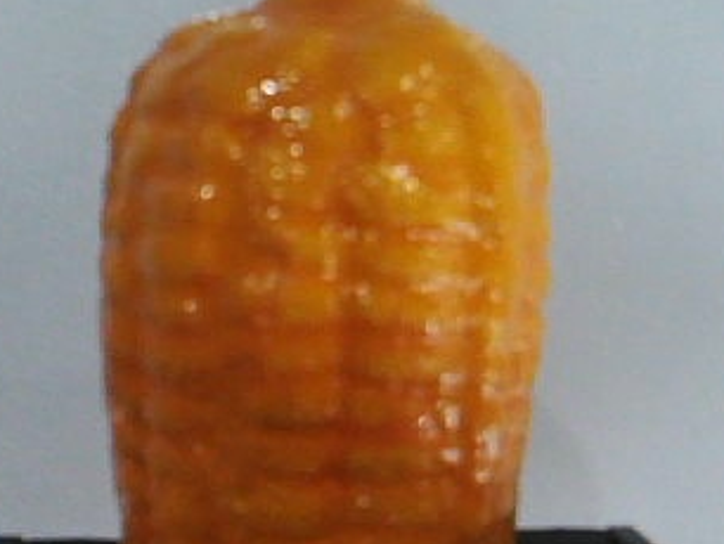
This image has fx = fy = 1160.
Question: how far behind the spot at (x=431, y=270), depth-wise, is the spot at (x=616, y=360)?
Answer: around 9.7 cm

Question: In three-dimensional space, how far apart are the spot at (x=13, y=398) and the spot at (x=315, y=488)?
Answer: around 11.1 cm

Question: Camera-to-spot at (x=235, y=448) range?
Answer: around 9.5 cm

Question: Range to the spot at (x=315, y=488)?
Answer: around 9.5 cm

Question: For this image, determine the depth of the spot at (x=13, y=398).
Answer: around 19.1 cm

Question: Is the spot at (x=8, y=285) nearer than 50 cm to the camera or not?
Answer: yes

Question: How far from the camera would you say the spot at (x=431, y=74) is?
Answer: around 9.8 cm

